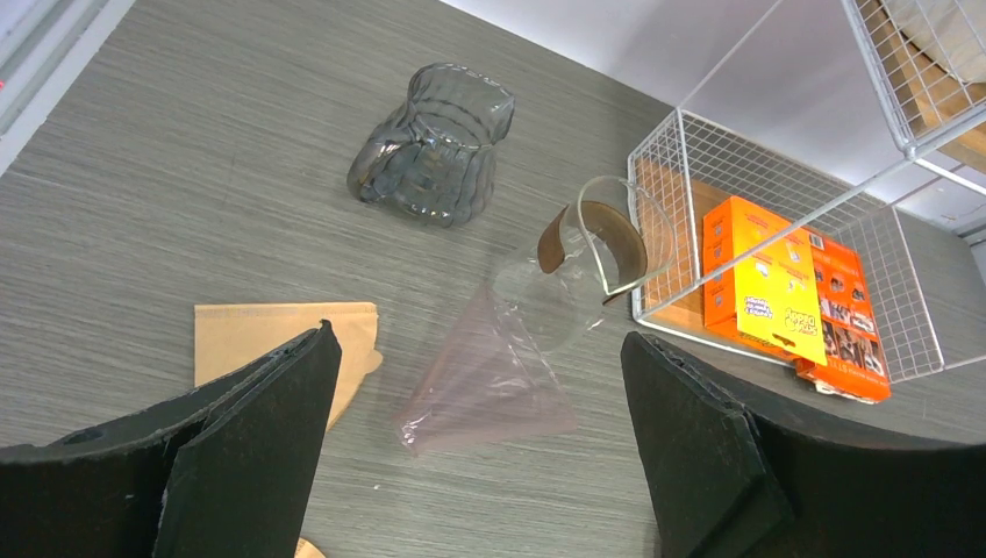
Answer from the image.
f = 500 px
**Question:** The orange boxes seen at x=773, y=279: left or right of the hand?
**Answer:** right

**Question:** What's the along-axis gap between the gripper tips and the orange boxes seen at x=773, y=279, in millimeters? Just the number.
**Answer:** 216

